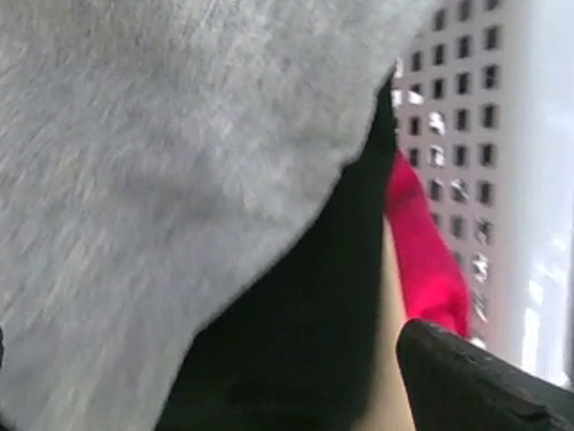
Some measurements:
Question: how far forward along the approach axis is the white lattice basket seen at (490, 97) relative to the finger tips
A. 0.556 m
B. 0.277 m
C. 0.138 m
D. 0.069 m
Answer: D

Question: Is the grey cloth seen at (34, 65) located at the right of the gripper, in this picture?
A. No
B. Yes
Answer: A

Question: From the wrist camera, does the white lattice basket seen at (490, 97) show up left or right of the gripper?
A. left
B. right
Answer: B

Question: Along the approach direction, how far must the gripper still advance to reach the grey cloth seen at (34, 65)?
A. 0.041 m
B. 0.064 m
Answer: B

